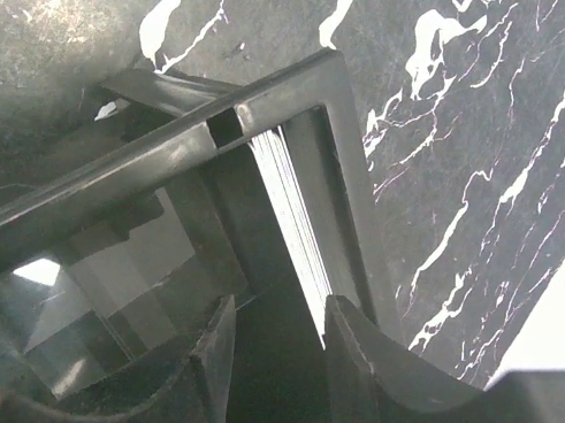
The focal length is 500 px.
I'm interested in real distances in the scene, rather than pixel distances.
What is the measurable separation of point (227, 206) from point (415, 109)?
11.3 centimetres

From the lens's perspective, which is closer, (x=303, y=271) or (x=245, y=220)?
(x=303, y=271)

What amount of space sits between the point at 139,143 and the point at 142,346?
0.411 ft

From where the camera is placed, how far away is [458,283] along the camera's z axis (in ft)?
1.03

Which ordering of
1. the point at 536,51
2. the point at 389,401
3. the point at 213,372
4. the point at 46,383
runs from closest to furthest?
the point at 389,401 → the point at 213,372 → the point at 46,383 → the point at 536,51

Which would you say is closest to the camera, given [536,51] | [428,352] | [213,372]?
[213,372]

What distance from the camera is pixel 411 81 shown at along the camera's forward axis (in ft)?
0.78

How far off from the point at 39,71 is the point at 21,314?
0.08m

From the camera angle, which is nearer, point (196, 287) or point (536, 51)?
point (196, 287)

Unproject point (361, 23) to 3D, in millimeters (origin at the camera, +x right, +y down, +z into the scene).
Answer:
(33, -79, 214)

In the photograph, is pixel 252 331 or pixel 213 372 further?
pixel 252 331

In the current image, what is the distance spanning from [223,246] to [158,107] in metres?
0.09

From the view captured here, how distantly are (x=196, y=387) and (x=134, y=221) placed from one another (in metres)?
0.10

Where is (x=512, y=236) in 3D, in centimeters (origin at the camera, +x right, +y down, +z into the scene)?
(15.4, 1.7, 33.2)

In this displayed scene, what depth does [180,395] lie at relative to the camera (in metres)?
0.08

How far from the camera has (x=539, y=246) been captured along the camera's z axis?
35.5 centimetres

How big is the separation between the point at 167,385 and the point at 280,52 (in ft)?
0.49

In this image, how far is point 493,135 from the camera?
28.6 centimetres

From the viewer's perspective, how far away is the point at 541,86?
297 mm

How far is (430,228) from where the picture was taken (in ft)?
0.92

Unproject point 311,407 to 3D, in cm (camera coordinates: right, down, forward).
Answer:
(1.0, 6.6, 16.5)

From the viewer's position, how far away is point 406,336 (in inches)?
11.85

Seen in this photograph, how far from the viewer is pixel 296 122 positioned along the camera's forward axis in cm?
12.4
